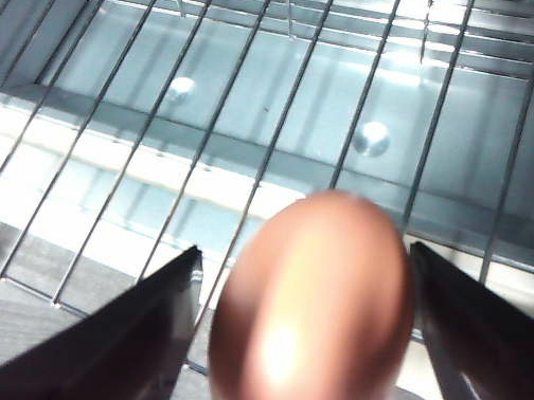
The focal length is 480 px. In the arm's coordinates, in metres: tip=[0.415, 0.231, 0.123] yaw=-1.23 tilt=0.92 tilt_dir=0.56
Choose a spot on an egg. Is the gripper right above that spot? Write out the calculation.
Egg: pixel (314, 298)
Going straight down, the gripper lands at: (308, 259)
Error right in the picture ~ 0.005 m
Error up in the picture ~ -0.013 m
Picture right, in the arm's axes = (cos(yaw), sin(yaw)) = (cos(-1.23), sin(-1.23)) = (0.334, -0.942)
Picture up, in the arm's axes = (-sin(yaw), cos(yaw)) = (0.942, 0.334)
Move = error right * picture right + error up * picture up = 0.005 * (0.334, -0.942) + (-0.013) * (0.942, 0.334) = (-0.011, -0.009) m
Target = tip + move = (0.415, 0.231) + (-0.011, -0.009) = (0.404, 0.222) m
Distance to move = sqrt((-0.011)**2 + (-0.009)**2) = 0.014 m
Lined up (within 0.02 m)? 0.014 < 0.02, so yes
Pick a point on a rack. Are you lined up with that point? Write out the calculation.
Rack: pixel (294, 93)
Going straight down, the gripper lands at: (308, 259)
Error right in the picture ~ -0.022 m
Error up in the picture ~ 0.094 m
Picture right, in the arm's axes = (cos(yaw), sin(yaw)) = (cos(-1.23), sin(-1.23)) = (0.334, -0.942)
Picture up, in the arm's axes = (-sin(yaw), cos(yaw)) = (0.942, 0.334)
Move = error right * picture right + error up * picture up = -0.022 * (0.334, -0.942) + 0.094 * (0.942, 0.334) = (0.081, 0.052) m
Target = tip + move = (0.415, 0.231) + (0.081, 0.052) = (0.496, 0.283) m
Distance to move = sqrt(0.081**2 + 0.052**2) = 0.096 m
Lined up (within 0.02 m)? 0.096 >= 0.02, so no
